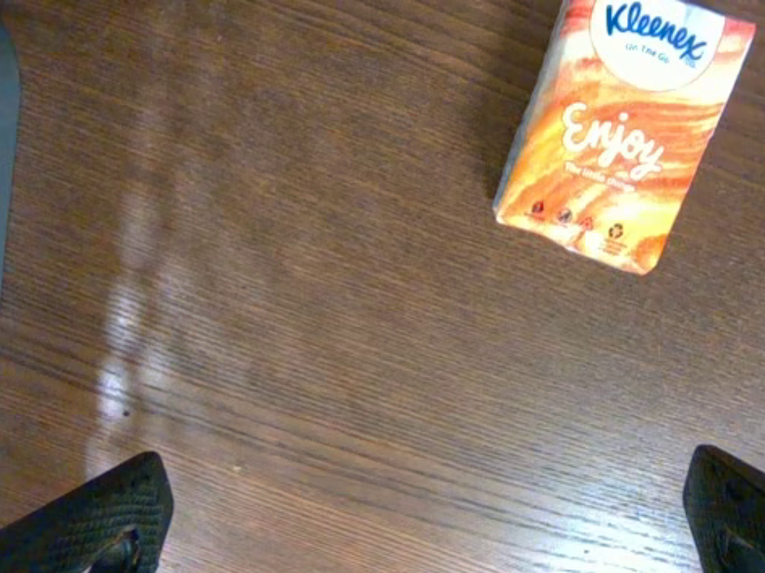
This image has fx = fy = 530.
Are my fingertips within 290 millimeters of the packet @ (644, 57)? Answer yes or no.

yes

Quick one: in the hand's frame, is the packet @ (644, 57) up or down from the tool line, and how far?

up by 67 millimeters

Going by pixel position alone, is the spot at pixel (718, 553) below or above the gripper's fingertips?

below

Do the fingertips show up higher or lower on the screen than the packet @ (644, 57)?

lower

